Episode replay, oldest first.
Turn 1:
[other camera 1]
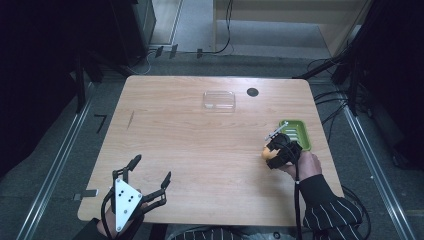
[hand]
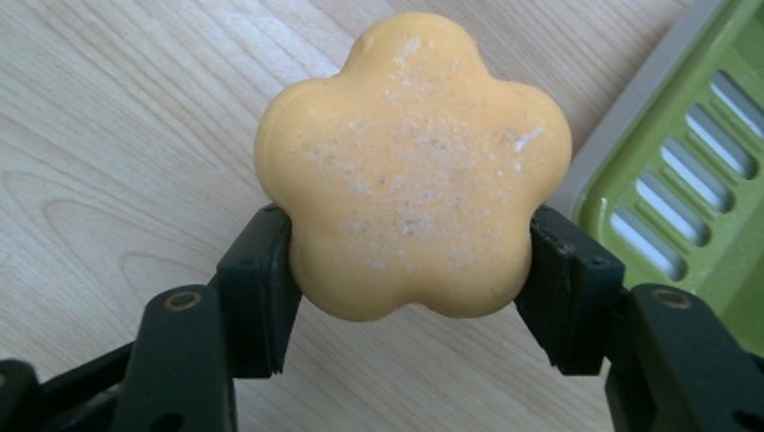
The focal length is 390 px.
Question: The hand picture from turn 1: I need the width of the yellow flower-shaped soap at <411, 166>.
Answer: 5.8 centimeters.

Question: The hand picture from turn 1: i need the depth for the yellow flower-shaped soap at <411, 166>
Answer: 7.0 centimeters.

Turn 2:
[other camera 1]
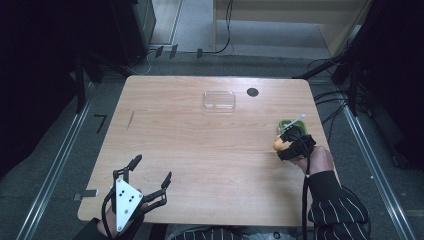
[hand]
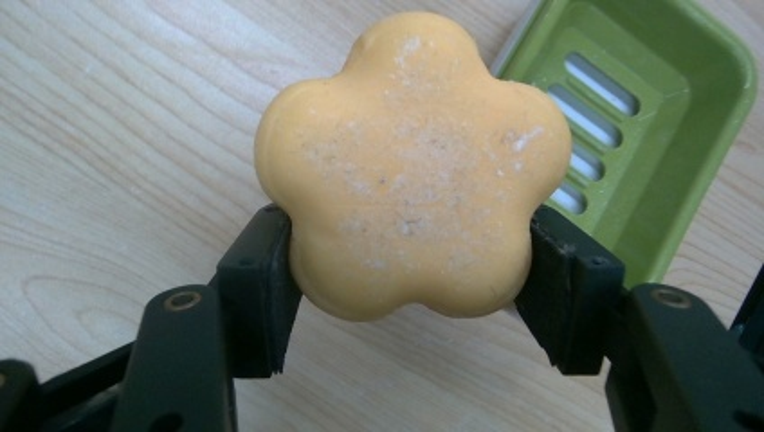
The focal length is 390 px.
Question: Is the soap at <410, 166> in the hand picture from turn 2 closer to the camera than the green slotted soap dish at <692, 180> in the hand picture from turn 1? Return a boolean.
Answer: True

